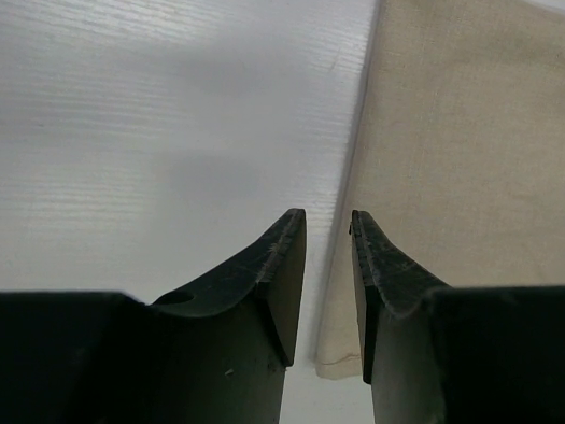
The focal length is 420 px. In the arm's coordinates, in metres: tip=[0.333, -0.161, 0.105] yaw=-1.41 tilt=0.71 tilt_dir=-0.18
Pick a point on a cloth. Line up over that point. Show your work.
Cloth: pixel (519, 146)
Spot straight below the gripper: (287, 164)
Error right in the picture ≈ 0.152 m
Error up in the picture ≈ 0.003 m
Picture right, in the arm's axes = (cos(yaw), sin(yaw)) = (cos(-1.41), sin(-1.41)) = (0.160, -0.987)
Picture up, in the arm's axes = (-sin(yaw), cos(yaw)) = (0.987, 0.160)
Move = error right × picture right + error up × picture up = 0.152 × (0.160, -0.987) + 0.003 × (0.987, 0.160) = (0.027, -0.150) m
Target = tip + move = (0.333, -0.161) + (0.027, -0.150) = (0.360, -0.311) m
Length of the move = √(0.027² + (-0.150)²) = 0.152 m
Lined up before moving (within 0.02 m)? 0.152 ≥ 0.02, so no
